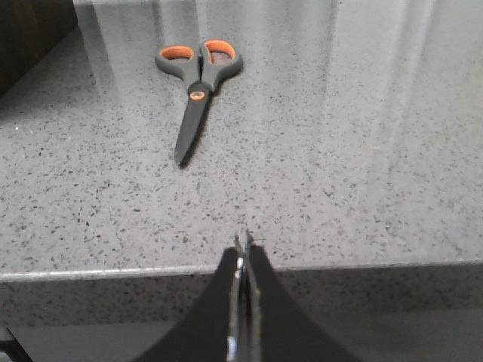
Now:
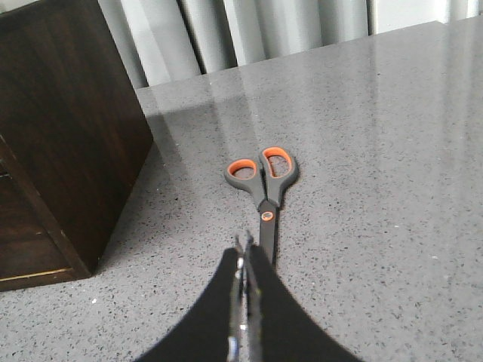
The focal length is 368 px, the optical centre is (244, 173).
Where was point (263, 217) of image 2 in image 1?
[193, 96]
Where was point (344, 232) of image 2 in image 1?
[282, 120]
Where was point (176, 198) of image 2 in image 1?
[92, 75]
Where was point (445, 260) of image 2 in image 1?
[388, 151]
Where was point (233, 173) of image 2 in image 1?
[165, 57]
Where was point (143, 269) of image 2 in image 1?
[31, 132]
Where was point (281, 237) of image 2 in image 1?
[210, 118]
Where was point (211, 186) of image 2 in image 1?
[137, 69]
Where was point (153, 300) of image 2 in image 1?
[35, 161]
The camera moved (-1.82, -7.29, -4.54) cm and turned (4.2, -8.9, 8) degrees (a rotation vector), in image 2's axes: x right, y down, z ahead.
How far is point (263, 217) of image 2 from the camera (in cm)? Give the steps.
In image 1: (193, 96)
Lens distortion: small
Corrected for the turn = (193, 96) rotated by (-4.2, 8.9, -8) degrees = (242, 128)
Shift in y = 128 - 217 = -89 px
Pixels from centre = 128 - 173 = -45 px
Depth = (focal length × move down - pixels from centre × move ahead) / shift = (368 × (-7.29) - (-45) × (-4.54)) / (-89) = (-2682.72 - 204.3) / (-89) = -2887.02 / (-89) = 32.4 cm
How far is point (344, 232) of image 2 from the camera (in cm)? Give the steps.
In image 1: (282, 120)
Lens distortion: small
Corrected for the turn = (282, 120) rotated by (-4.2, 8.9, -8) degrees = (334, 137)
Shift in y = 137 - 232 = -95 px
Pixels from centre = 137 - 173 = -36 px
Depth = (focal length × move down - pixels from centre × move ahead) / shift = (368 × (-7.29) - (-36) × (-4.54)) / (-95) = (-2682.72 - 163.44) / (-95) = -2846.16 / (-95) = 30.0 cm
